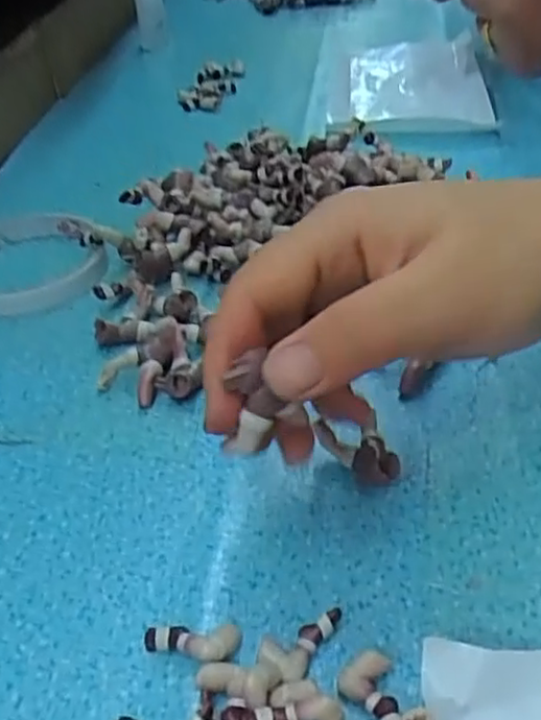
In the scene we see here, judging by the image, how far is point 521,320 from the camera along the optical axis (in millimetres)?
202

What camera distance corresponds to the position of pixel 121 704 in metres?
0.212

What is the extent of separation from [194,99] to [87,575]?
440 millimetres

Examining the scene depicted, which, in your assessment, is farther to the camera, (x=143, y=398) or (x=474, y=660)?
(x=143, y=398)

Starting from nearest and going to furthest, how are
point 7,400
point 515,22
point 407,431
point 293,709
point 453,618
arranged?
point 293,709
point 453,618
point 407,431
point 7,400
point 515,22

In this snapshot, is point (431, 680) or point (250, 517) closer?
point (431, 680)

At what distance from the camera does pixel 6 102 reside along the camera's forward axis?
54.0 centimetres

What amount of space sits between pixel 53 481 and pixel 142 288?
115 mm

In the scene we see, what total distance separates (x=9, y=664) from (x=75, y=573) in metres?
0.036

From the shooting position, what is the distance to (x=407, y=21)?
0.782 meters

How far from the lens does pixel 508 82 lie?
54.6cm

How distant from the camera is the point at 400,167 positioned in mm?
411

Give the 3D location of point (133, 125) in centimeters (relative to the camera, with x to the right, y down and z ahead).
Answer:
(-10.7, -18.1, 58.2)

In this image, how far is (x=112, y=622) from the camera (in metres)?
0.234

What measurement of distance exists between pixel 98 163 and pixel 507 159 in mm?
275

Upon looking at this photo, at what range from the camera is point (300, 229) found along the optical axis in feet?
0.693

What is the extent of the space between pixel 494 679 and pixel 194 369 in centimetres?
17.5

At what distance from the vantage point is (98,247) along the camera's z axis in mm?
401

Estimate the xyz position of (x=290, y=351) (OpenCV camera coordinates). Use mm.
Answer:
(6, -2, 198)

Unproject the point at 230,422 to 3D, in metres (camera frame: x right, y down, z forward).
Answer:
(-0.011, 0.018, 0.204)

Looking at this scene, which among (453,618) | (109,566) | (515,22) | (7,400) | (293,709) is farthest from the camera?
(515,22)

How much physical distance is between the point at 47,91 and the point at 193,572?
50.0cm

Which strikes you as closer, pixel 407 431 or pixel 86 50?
pixel 407 431
